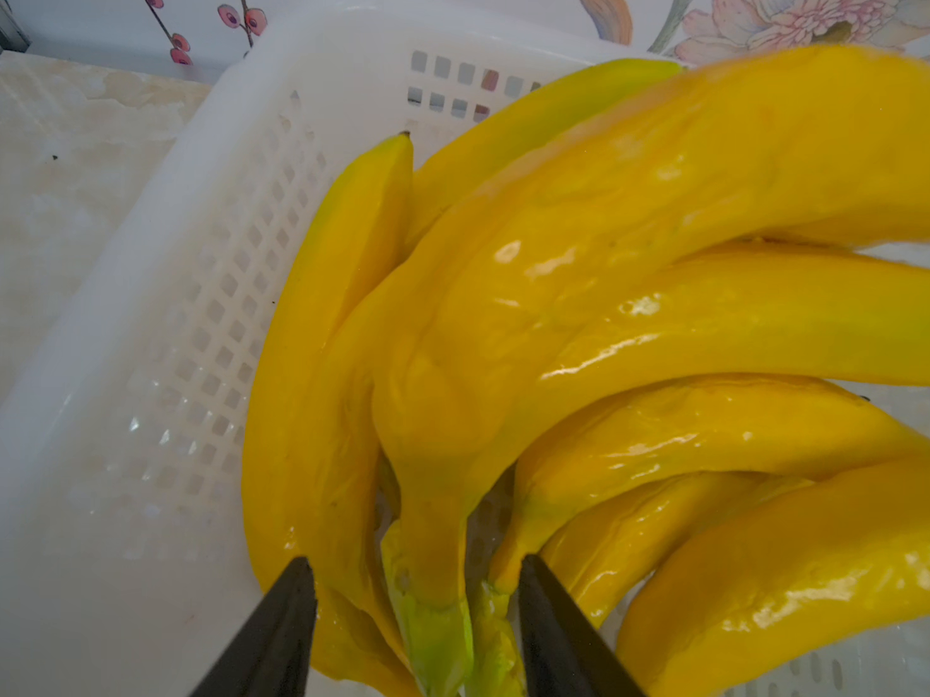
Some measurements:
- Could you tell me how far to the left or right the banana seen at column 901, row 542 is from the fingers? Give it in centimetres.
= 12.3 to the right
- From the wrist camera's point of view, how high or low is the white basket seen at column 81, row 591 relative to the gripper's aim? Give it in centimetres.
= 1.9 down
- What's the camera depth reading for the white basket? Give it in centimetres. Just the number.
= 11.3
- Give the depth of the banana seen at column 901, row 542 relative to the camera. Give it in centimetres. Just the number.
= 10.8
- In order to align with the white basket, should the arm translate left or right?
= left
